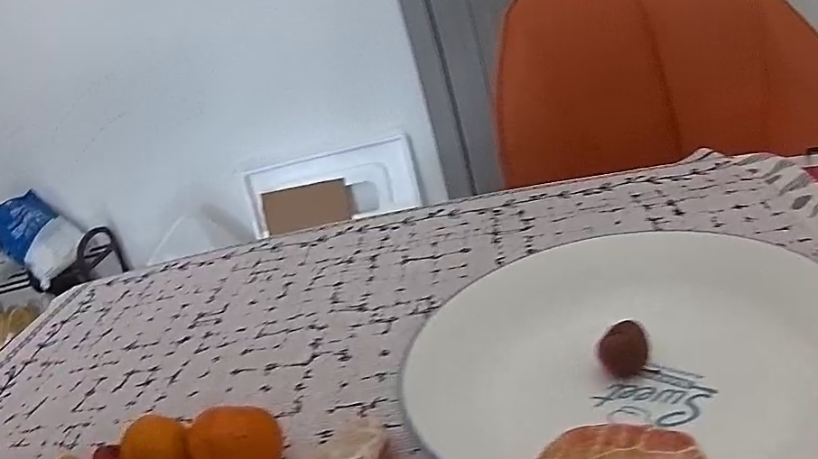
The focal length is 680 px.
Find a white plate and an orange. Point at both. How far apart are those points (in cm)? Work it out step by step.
White plate: pixel (770, 359), depth ≈ 24.5 cm
Orange: pixel (234, 445), depth ≈ 28.7 cm
Gap in the image plane ≈ 23.7 cm
Depth gap = 28.7 - 24.5 = 4.2 cm
Distance = √(gap in the image plane² + depth gap²) = √(23.7² + 4.2²) = 24.1 cm
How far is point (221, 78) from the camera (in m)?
1.75
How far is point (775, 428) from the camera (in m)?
0.21
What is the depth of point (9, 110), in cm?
190.6
